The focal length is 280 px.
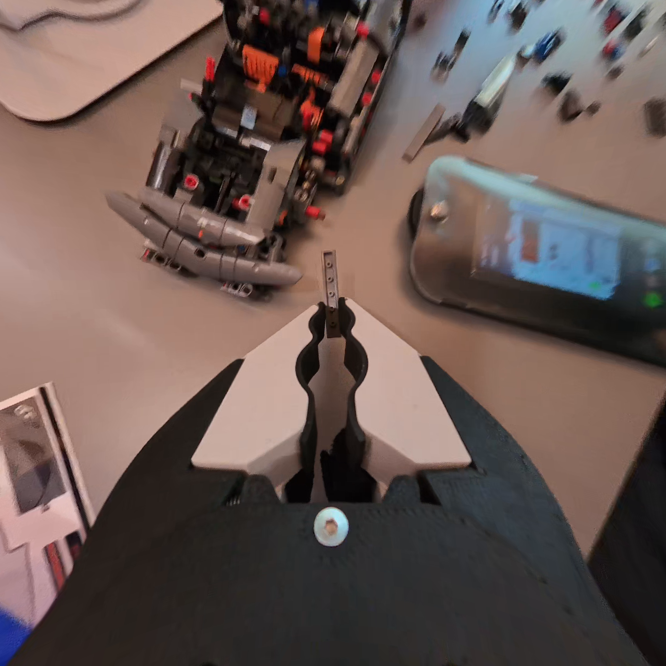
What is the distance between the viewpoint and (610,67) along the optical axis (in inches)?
10.03

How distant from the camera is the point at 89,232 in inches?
7.05

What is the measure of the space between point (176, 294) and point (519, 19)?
37.8cm

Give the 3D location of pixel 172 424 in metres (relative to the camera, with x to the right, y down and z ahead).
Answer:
(-0.042, 0.024, 0.072)

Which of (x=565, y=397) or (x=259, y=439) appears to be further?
(x=565, y=397)

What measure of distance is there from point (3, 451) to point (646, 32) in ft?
1.99

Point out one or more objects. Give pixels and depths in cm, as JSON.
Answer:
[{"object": "thin grey studded strip", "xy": [330, 279], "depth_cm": 15.3}, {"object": "car model", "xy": [266, 144], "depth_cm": 16.0}, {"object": "sticker sheet", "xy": [32, 468], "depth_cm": 15.0}]

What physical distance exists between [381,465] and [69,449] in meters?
0.18

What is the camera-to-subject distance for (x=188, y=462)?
6.4cm

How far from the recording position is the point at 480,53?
0.24 meters

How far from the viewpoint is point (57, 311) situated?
16.8 centimetres

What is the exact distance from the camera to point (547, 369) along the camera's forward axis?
19.3 cm

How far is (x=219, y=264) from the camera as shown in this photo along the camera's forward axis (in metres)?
0.16

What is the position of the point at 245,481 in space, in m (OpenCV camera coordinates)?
(-0.019, 0.032, 0.061)

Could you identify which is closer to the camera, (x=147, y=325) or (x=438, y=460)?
(x=438, y=460)

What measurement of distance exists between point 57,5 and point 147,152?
12.8 centimetres

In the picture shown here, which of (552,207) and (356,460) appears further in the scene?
(552,207)

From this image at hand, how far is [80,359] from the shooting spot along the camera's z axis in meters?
0.16
